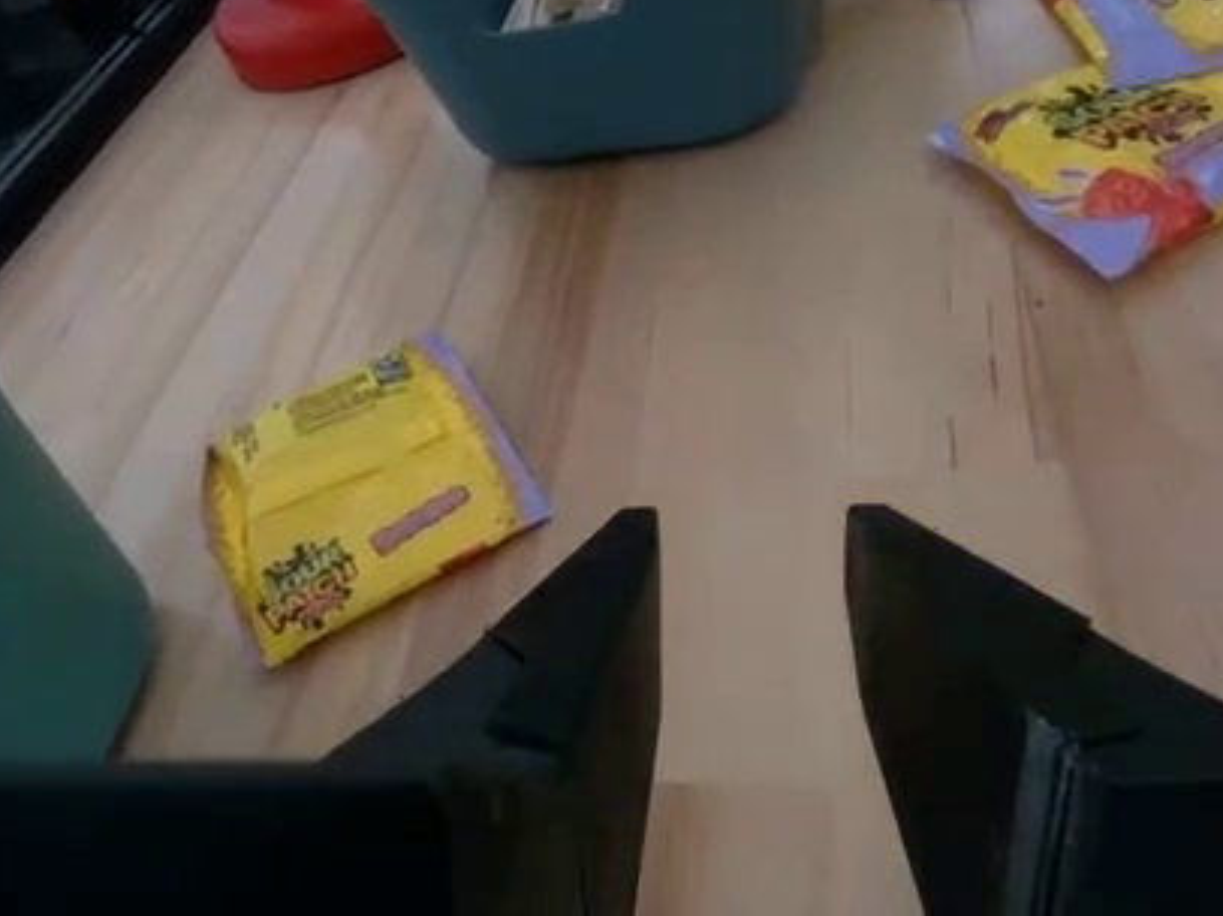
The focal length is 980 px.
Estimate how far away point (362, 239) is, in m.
0.34
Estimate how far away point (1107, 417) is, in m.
0.20
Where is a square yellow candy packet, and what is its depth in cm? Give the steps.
Position in the image: (365, 483)
Opposite edges: (219, 565), (492, 417)
Size in pixels = √((492 − 219)² + (565 − 417)²) = 311 px
Actual size ≈ 7.4 cm
Distance = focal length × actual size / size in pixels = 980 × 7.4 / 311 = 23.3 cm
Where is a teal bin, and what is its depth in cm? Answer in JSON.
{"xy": [667, 73], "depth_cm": 28.8}
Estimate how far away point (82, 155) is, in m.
0.45
